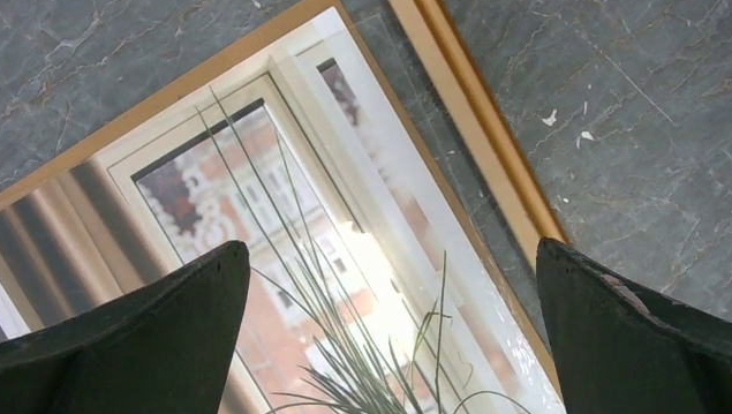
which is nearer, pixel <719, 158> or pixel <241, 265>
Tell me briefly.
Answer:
Pixel <241, 265> is closer to the camera.
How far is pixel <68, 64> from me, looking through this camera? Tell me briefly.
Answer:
The depth is 32.8 centimetres.
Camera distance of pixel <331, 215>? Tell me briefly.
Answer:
About 32.1 centimetres.
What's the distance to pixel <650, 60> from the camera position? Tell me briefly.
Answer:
It's about 29.3 centimetres away.
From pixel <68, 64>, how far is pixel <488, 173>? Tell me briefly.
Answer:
About 27.9 centimetres apart.
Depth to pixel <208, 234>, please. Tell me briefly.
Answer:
Somewhere near 33.0 centimetres.
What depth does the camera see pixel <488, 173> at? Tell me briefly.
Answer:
Approximately 30.9 centimetres.
